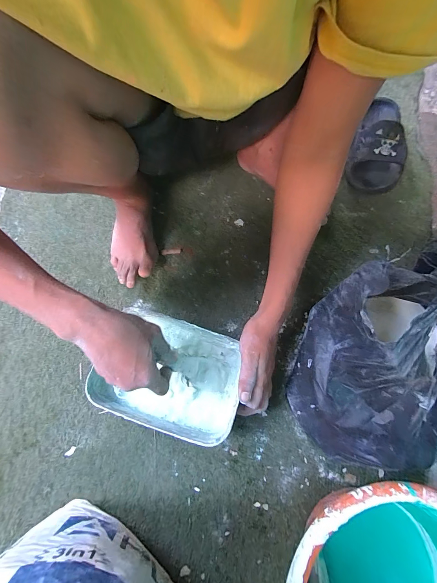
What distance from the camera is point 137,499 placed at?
38.0cm

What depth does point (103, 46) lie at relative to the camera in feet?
0.493

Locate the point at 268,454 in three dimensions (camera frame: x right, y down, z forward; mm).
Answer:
(73, 241, 399)

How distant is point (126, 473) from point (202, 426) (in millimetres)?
134

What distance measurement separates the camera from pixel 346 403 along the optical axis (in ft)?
1.066

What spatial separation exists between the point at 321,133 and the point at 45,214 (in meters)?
0.519

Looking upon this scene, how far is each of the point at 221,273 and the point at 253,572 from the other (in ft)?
1.399

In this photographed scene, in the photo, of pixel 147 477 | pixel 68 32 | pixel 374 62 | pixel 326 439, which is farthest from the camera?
pixel 147 477

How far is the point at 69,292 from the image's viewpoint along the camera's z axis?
0.246 meters

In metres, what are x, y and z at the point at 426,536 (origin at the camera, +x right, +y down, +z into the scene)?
(0.264, 0.310, 0.343)

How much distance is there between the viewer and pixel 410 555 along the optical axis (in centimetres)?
36.3

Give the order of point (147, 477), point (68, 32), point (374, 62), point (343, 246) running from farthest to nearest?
1. point (343, 246)
2. point (147, 477)
3. point (374, 62)
4. point (68, 32)

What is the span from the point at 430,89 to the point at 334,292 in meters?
0.647

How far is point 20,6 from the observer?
0.118 m

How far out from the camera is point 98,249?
0.507 m

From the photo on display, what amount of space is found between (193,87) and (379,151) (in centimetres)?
43.7

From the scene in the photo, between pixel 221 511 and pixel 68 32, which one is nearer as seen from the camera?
pixel 68 32

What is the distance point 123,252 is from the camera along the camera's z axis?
47.7cm

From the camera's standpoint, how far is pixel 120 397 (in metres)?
0.379

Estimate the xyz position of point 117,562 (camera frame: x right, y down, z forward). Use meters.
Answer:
(-0.091, 0.245, 0.245)

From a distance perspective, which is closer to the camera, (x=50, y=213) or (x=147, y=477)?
(x=147, y=477)

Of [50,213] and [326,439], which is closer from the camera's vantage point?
[326,439]

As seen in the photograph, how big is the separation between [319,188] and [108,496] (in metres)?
0.497
